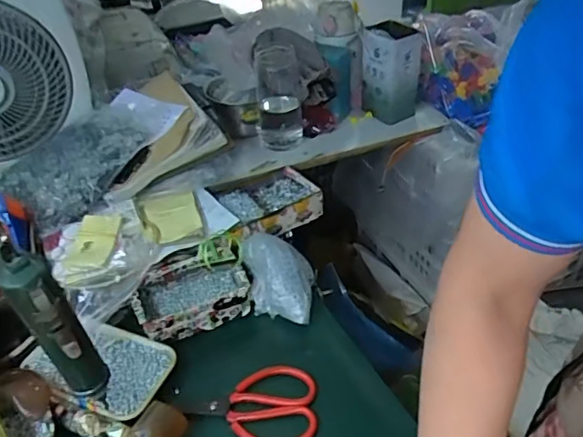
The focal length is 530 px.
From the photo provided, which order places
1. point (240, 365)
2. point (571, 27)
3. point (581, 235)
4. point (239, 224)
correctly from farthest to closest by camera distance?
point (239, 224)
point (240, 365)
point (581, 235)
point (571, 27)

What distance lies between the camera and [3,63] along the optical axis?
870mm

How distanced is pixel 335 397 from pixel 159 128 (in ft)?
1.788

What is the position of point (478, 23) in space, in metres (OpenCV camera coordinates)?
(0.437, -0.457, 1.213)

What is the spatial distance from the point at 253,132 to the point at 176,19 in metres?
1.297

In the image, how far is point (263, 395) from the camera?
0.633 meters

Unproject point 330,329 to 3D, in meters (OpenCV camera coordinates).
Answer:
(0.052, 0.150, 0.707)

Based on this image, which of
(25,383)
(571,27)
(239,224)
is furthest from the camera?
(239,224)

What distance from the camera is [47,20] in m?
0.896

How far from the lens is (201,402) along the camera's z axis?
2.064ft

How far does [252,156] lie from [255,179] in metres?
0.071

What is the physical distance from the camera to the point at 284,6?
1.245 meters

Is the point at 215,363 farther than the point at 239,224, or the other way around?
the point at 239,224

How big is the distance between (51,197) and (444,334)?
0.640m

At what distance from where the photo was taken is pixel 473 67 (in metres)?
1.138

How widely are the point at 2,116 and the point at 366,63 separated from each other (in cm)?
66.2

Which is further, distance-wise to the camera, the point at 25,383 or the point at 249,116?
the point at 249,116

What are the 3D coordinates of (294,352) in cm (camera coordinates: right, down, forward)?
(0.4, 17.5, 68.6)

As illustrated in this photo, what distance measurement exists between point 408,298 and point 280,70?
638mm

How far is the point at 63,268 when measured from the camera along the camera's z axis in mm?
716

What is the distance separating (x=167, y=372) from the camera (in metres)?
0.650

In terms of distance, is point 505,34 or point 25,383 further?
point 505,34

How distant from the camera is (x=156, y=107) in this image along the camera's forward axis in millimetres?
938
